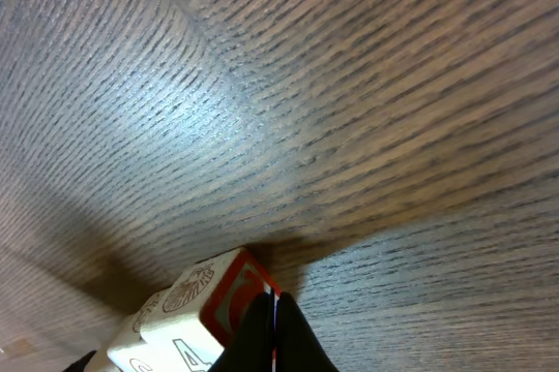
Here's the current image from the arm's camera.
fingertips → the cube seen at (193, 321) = 0.022 metres.
